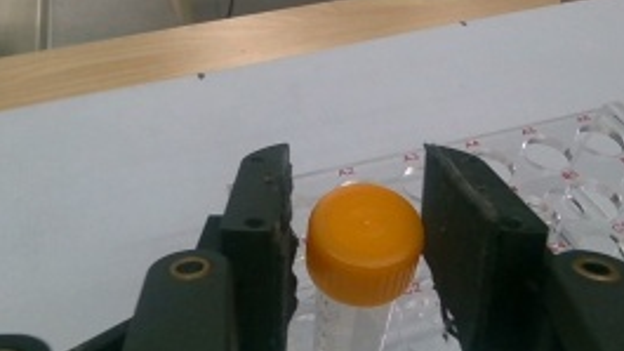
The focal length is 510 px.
Looking at the picture, what's the actual width of the orange cap near (366, 232)? I need it in inches.
Answer: About 0.7in, judging by the image.
What distance is the orange cap near (366, 232) from the camera at? I need it in inches.
Answer: Depth: 3.1in.
